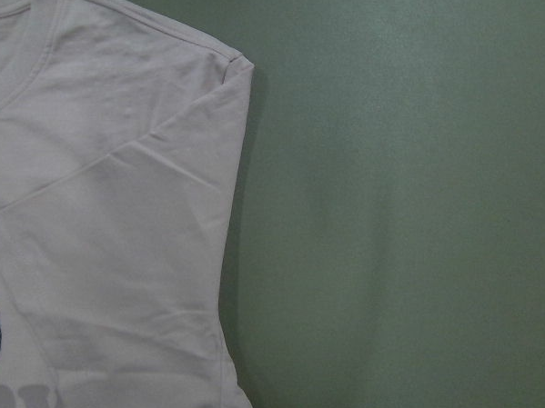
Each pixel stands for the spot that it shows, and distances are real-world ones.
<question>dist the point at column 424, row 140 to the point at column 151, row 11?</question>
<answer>20.1 cm</answer>
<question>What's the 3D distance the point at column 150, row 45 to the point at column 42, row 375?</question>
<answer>22.2 cm</answer>
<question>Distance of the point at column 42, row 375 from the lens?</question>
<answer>26.4 cm</answer>
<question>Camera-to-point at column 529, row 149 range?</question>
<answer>26.8 cm</answer>
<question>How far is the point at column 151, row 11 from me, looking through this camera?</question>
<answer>28.2 cm</answer>
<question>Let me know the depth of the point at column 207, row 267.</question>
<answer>26.5 cm</answer>
